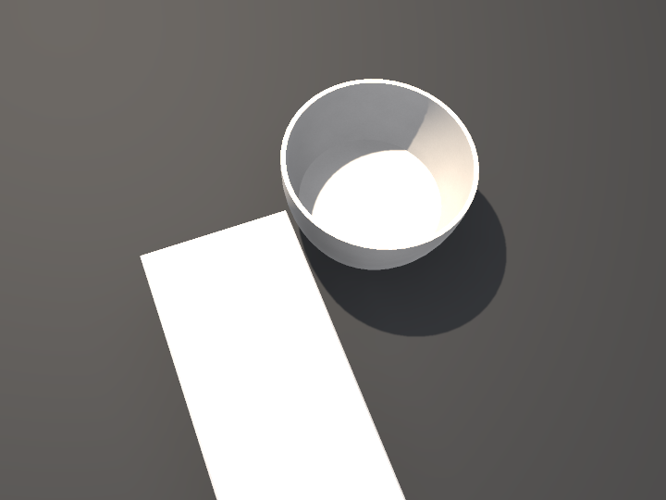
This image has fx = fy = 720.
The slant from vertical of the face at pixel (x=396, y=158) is 90 deg.
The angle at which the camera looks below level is 65 deg.
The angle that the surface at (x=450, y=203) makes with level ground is 73 deg.
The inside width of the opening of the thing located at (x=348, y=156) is 9.5 centimeters.
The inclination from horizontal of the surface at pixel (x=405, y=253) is 87 deg.
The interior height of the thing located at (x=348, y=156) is 4.2 centimeters.
